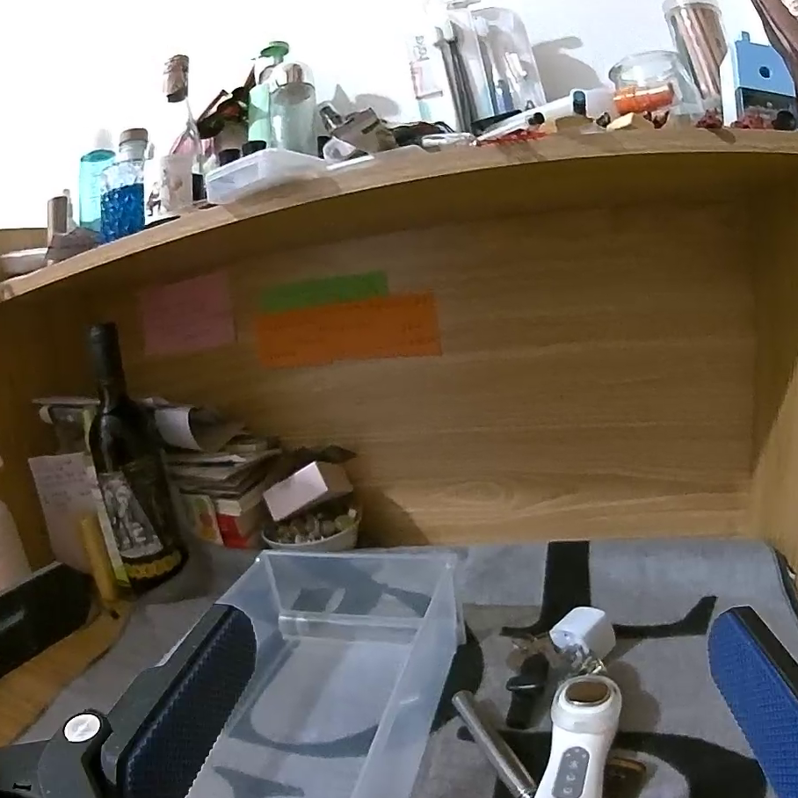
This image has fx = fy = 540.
Prompt: How much distance separates the camera from the metal rod at column 490, row 746? (Unit: inches) Digits only.
Response: 11.4

Prompt: How wide is the charger at column 583, row 632 from the gripper's point of view? (Unit: inches) Digits only.
Response: 1.5

